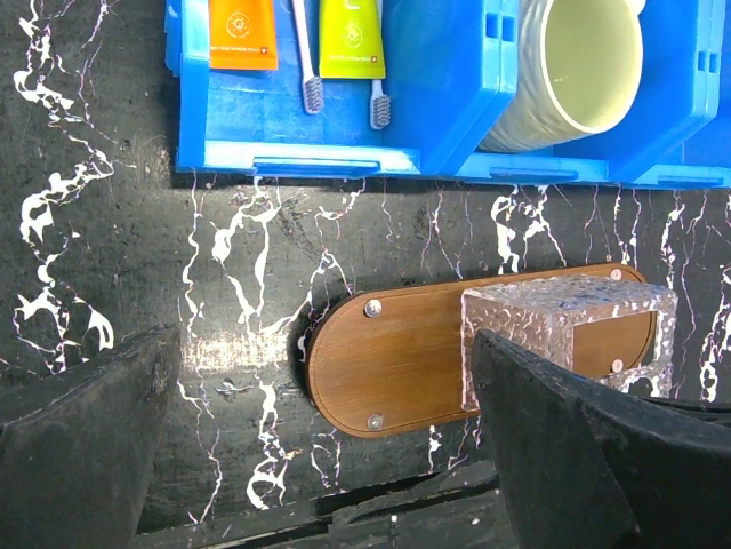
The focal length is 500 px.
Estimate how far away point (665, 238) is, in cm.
45.2
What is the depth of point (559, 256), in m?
0.412
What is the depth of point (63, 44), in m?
0.276
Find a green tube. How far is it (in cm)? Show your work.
Position in the image: (352, 48)
Edge pixels: (320, 39), (380, 39)
Span in the image = 380 - 320 = 60 px
Actual span ≈ 4.0 cm
Depth = focal length * actual span / span in the image = 500 * 4.0 / 60 = 33.3 cm
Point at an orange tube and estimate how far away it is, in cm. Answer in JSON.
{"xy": [238, 54], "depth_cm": 29.3}
